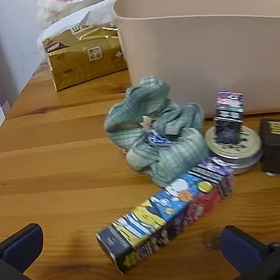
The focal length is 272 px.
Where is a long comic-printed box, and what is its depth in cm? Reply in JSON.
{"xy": [165, 216], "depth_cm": 18.0}
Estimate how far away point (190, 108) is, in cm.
22.0
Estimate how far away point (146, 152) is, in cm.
22.2
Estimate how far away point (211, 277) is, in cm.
16.4
